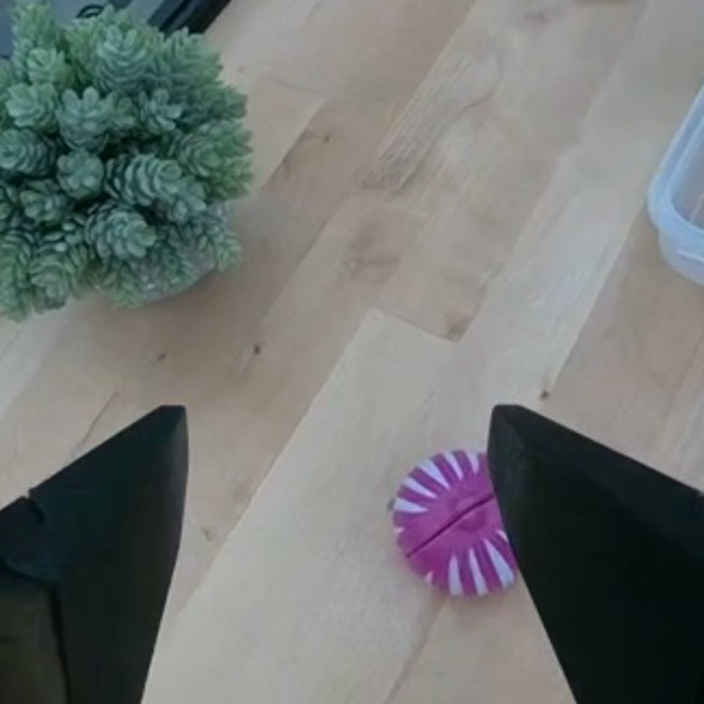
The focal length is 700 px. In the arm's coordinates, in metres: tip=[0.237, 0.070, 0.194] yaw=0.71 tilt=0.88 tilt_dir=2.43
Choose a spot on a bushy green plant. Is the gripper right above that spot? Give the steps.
Bushy green plant: pixel (81, 154)
Where the gripper would land: (396, 613)
Gap right in the image ~ -0.104 m
Gap up in the image ~ 0.151 m
Image right, in the arm's axes = (cos(yaw), sin(yaw)) = (cos(0.71), sin(0.71)) = (0.758, 0.652)
Image up, in the arm's axes = (-sin(yaw), cos(yaw)) = (-0.652, 0.758)
Move = gap right * image right + gap up * image up = -0.104 * (0.758, 0.652) + 0.151 * (-0.652, 0.758) = (-0.177, 0.047) m
New position = tip + move = (0.237, 0.070) + (-0.177, 0.047) = (0.060, 0.117) m
Distance to move = sqrt((-0.177)**2 + 0.047**2) = 0.183 m
Lined up (within 0.02 m)? 0.183 >= 0.02, so no
